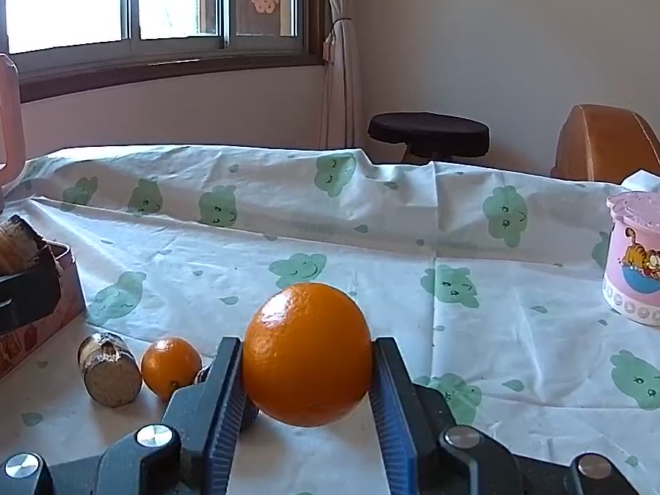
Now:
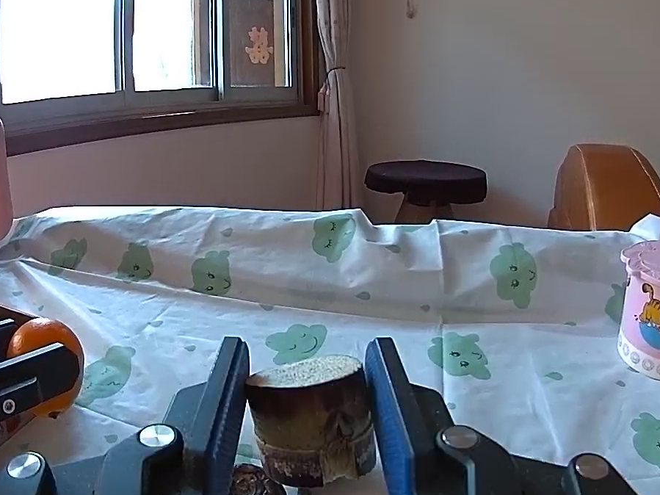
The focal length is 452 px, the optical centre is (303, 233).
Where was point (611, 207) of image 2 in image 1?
[609, 165]
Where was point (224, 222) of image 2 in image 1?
[230, 158]
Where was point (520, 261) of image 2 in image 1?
[511, 202]
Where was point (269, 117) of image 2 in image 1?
[274, 66]
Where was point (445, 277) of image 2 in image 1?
[439, 215]
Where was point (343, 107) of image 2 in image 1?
[348, 57]
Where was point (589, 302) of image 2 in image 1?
[576, 246]
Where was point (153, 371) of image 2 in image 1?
[163, 293]
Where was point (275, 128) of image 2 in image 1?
[280, 77]
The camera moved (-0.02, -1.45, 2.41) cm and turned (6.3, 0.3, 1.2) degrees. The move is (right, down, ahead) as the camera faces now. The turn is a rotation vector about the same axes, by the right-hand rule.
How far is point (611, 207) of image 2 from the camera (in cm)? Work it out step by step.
Same point in image 1: (609, 165)
Lens distortion: too large to triangulate
Depth by eye ≈ 101.3 cm
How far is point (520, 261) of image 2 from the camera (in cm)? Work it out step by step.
Same point in image 1: (511, 202)
Lens distortion: too large to triangulate
Depth by eye ≈ 37.4 cm
